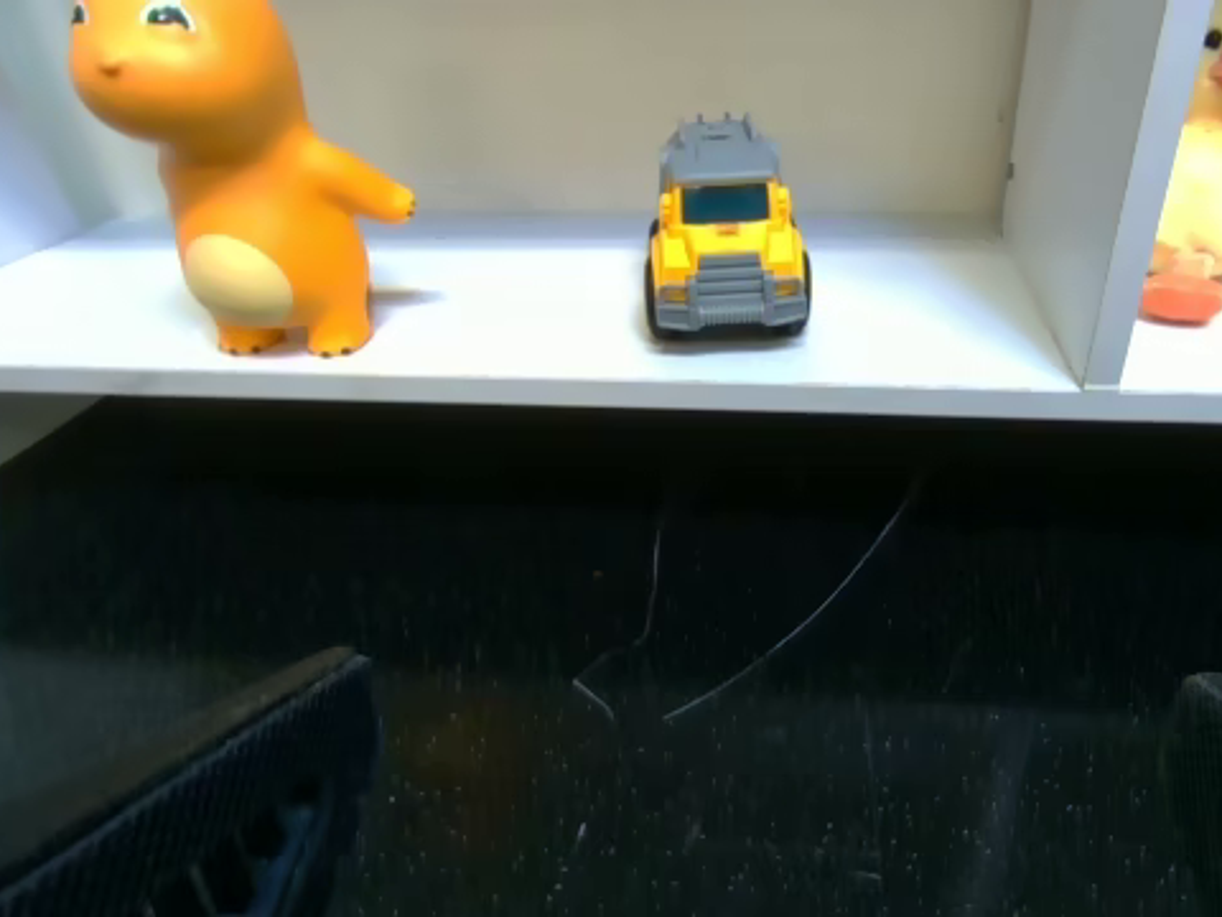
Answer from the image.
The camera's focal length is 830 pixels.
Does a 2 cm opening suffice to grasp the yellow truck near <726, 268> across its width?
nope
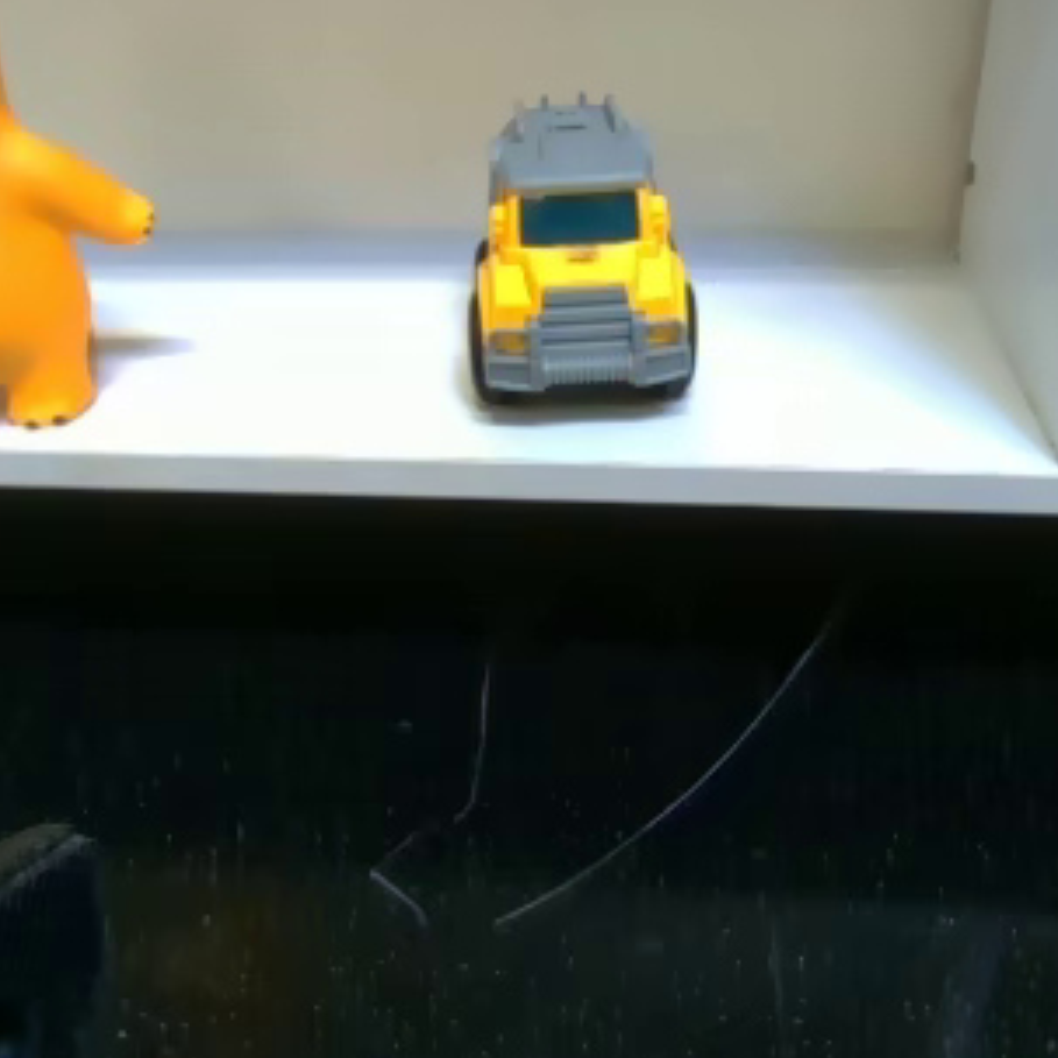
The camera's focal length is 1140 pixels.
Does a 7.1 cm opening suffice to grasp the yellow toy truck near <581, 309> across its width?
yep
